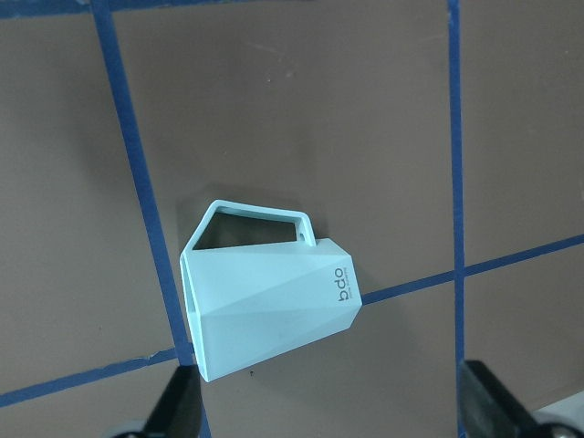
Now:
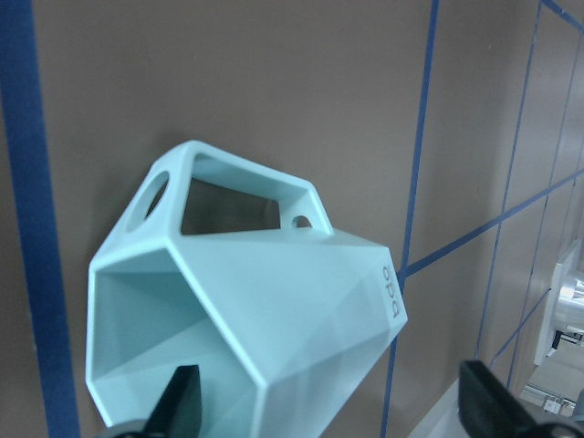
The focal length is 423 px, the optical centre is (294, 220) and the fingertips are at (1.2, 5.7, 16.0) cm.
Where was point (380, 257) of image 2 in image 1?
[334, 262]
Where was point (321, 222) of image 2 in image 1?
[308, 238]
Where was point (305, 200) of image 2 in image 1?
[302, 224]
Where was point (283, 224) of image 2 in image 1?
[297, 237]
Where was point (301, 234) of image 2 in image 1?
[290, 246]
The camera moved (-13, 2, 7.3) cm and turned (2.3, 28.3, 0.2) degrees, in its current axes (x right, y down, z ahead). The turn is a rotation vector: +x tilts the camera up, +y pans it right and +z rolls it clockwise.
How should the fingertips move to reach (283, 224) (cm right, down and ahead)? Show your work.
Same point in image 1: (297, 237)
Lens distortion: small
With the camera's turn undone = (297, 237) rotated by (-2.3, -28.3, -0.2) degrees = (70, 258)
Shift in x = 70 - 283 = -213 px
Pixels from centre = 70 - 294 = -224 px
Depth = (focal length * move right - pixels from centre * move ahead) / shift = (423 * (-13) - (-224) * 7.3) / (-213) = (-5499 - (-1635.2)) / (-213) = -3863.8 / (-213) = 18.1 cm
Right of the camera = (x - centre x) * depth / focal length = (283 - 294) * 18.1 / 423 = -0.5 cm
Down from the camera = (y - centre y) * depth / focal length = (224 - 220) * 18.1 / 423 = 0.2 cm
Offset = (right, down, depth) - fingertips = (-0.5, 0.2, 18.1) - (1.2, 5.7, 16.0) = (-1.7, -5.5, 2.1) cm
Between the fingers? no
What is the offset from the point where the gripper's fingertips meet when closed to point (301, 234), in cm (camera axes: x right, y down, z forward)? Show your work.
Same point in image 1: (290, 246)
Lens distortion: small
With the camera's turn undone = (290, 246) rotated by (-2.3, -28.3, -0.2) degrees = (61, 269)
Shift in x = 61 - 301 = -240 px
Pixels from centre = 61 - 294 = -233 px
Depth = (focal length * move right - pixels from centre * move ahead) / shift = (423 * (-13) - (-233) * 7.3) / (-240) = (-5499 - (-1700.9)) / (-240) = -3798.1 / (-240) = 15.8 cm
Right of the camera = (x - centre x) * depth / focal length = (301 - 294) * 15.8 / 423 = 0.3 cm
Down from the camera = (y - centre y) * depth / focal length = (234 - 220) * 15.8 / 423 = 0.5 cm
Offset = (right, down, depth) - fingertips = (0.3, 0.5, 15.8) - (1.2, 5.7, 16.0) = (-0.9, -5.2, -0.2) cm
Between the fingers? no
